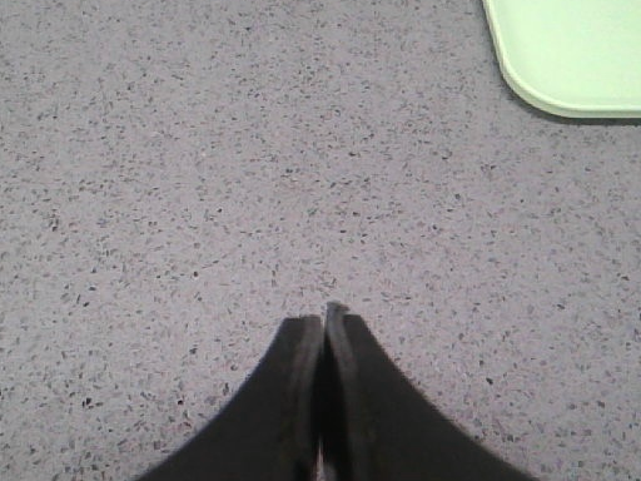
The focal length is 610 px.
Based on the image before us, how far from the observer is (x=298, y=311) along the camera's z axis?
248 millimetres

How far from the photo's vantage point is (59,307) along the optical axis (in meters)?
0.244

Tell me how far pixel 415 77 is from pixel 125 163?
0.498 ft

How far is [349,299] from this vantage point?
25.1 centimetres

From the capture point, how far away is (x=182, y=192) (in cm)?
27.4

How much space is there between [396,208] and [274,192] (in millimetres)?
55

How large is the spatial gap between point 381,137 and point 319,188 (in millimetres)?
44

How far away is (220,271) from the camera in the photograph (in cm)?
25.4

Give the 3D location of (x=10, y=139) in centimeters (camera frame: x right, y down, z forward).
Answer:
(-14.3, -4.7, 28.5)

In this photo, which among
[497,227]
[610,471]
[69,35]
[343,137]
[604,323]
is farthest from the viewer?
[69,35]

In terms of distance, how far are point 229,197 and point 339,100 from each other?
0.259 ft

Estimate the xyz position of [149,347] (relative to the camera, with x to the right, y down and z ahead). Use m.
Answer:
(-0.065, 0.041, 0.237)

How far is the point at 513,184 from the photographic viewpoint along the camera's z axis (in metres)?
0.285

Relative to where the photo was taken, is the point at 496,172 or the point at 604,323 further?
the point at 496,172

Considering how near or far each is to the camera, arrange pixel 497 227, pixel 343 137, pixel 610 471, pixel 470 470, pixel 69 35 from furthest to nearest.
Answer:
1. pixel 69 35
2. pixel 343 137
3. pixel 497 227
4. pixel 610 471
5. pixel 470 470

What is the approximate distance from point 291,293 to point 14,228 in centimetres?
12.1

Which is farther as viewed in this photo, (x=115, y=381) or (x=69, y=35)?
(x=69, y=35)

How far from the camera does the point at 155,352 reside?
236 millimetres

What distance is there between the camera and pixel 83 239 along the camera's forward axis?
0.260 metres

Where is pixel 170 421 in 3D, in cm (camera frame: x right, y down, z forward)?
(-5.4, 6.5, 22.4)

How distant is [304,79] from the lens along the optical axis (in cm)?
31.2

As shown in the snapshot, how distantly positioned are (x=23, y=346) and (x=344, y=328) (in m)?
0.174

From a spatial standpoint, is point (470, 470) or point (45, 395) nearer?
point (470, 470)
